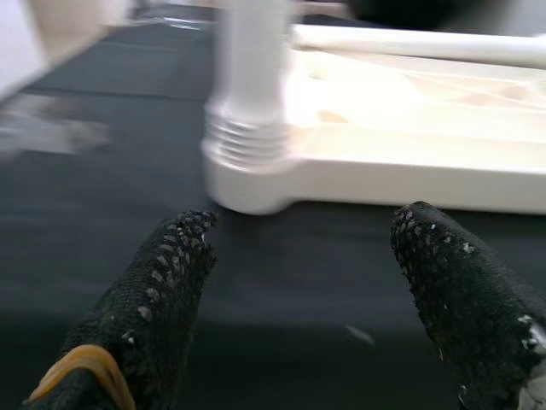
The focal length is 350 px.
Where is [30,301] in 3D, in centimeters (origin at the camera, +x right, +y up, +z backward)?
(-11.5, -4.7, -16.3)

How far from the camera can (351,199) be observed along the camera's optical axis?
231 millimetres

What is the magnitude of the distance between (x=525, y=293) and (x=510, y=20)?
1.015 m

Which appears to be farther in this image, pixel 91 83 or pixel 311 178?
pixel 91 83

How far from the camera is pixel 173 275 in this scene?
0.238 feet

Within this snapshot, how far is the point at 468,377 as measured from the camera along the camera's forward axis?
6.6 cm

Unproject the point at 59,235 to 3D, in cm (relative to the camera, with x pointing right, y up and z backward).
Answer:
(-11.9, -1.9, -19.1)

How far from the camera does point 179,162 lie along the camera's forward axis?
0.840 feet

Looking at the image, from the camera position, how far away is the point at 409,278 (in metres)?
0.091

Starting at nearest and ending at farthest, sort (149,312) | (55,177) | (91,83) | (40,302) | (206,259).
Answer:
(149,312) → (206,259) → (40,302) → (55,177) → (91,83)

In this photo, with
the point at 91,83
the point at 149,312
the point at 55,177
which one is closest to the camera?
the point at 149,312

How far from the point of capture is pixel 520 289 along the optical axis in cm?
6.1

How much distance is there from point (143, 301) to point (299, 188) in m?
0.167

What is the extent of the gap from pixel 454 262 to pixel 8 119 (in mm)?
340

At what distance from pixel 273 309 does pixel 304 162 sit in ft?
0.299

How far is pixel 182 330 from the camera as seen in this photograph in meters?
0.074

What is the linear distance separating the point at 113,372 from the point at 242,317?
0.121m

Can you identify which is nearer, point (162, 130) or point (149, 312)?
point (149, 312)

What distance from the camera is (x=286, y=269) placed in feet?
0.614

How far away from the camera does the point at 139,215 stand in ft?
0.684

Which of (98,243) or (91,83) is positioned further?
(91,83)

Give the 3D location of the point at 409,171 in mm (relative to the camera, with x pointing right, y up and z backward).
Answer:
(88, 20, -225)
